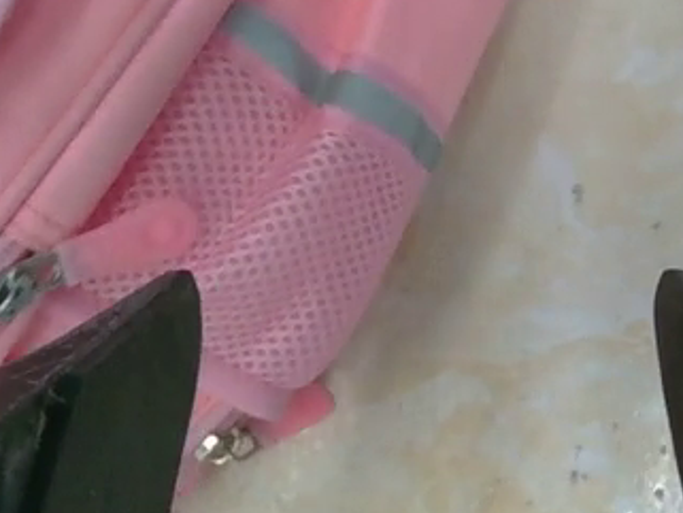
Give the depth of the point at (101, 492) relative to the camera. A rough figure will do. It's 4 in away.
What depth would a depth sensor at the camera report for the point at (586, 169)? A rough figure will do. Maybe 11 in.
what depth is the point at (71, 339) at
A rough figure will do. Estimated at 5 in.
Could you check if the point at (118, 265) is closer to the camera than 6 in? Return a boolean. false
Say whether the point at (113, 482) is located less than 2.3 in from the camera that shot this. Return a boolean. false
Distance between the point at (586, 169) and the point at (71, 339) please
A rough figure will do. It comes to 8 in.
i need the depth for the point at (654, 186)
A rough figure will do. I'd estimate 11 in.
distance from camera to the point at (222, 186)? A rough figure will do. The point at (222, 186) sits about 9 in away.
